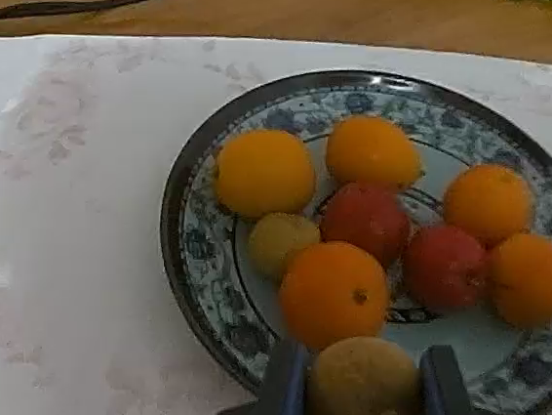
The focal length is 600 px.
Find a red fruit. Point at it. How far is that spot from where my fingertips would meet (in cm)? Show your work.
Where the fingertips would meet: at (356, 362), depth ≈ 13.1 cm
Red fruit: at (443, 261), depth ≈ 20.0 cm
Forward = object depth - fingertip depth = 20.0 - 13.1 = 6.9 cm
Right of the fingertips ≈ 2.9 cm
Down from the fingertips ≈ -1.6 cm
Distance = √(forward² + right² + down²) = √(6.9² + 2.9² + (-1.6)²) = 7.7 cm
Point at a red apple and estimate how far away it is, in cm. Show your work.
Location: (362, 216)
Edge pixels: (327, 201), (408, 236)
Span in the image = √((408 - 327)² + (236 - 201)²) = 88 px
Real span ≈ 3.0 cm
Distance from the camera = focal length · real span / span in the image = 600 · 3.0 / 88 = 20.5 cm
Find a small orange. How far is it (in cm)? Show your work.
Location: (335, 287)
Edge pixels: (281, 307), (385, 278)
Span in the image = √((385 - 281)² + (307 - 278)²) = 108 px
Real span ≈ 3.4 cm
Distance from the camera = focal length · real span / span in the image = 600 · 3.4 / 108 = 18.9 cm
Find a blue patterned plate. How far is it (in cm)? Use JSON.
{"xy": [519, 375], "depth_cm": 20.1}
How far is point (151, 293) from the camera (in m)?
0.200
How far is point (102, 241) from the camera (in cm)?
20.9
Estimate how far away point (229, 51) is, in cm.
30.1
